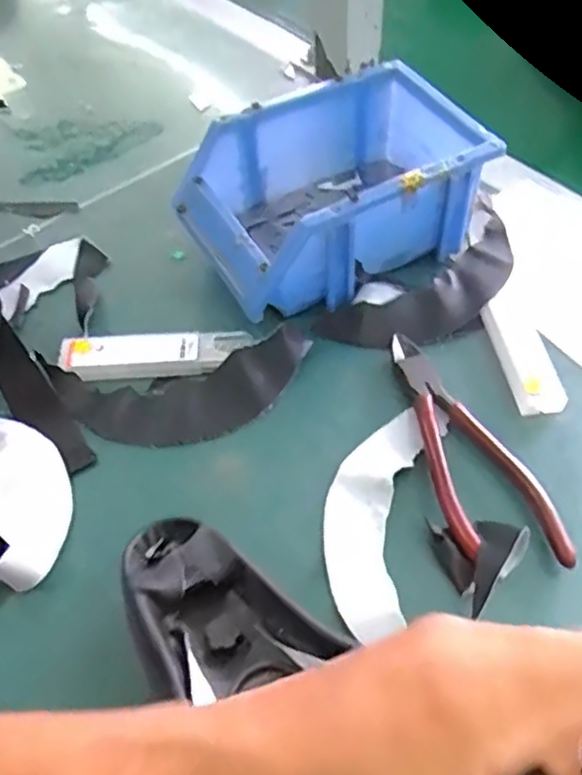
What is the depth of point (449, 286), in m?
0.43
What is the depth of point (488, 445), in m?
0.36
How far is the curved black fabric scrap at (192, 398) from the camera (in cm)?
38.4
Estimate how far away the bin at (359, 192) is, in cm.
43.3
